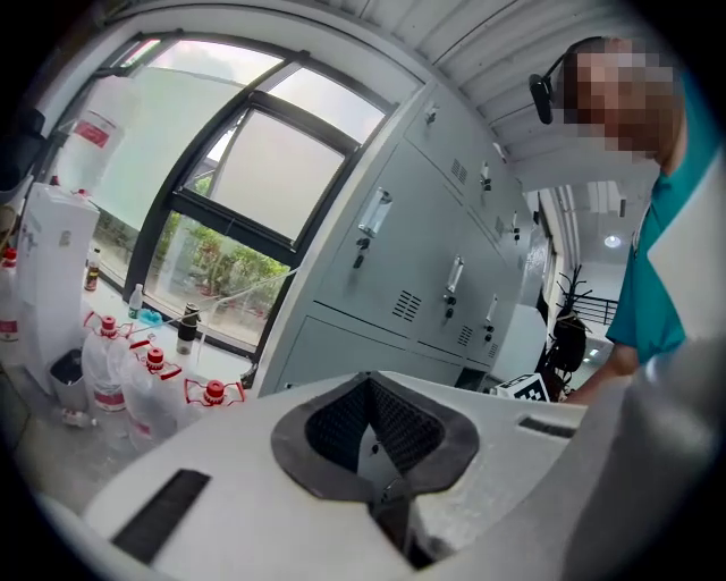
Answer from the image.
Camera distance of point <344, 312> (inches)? 13.5 in
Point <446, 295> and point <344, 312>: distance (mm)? 300 mm
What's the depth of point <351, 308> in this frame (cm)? 34.8 cm
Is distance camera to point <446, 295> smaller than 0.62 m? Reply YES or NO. YES
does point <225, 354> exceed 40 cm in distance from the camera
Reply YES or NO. YES
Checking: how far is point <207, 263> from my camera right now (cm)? 78.5 cm
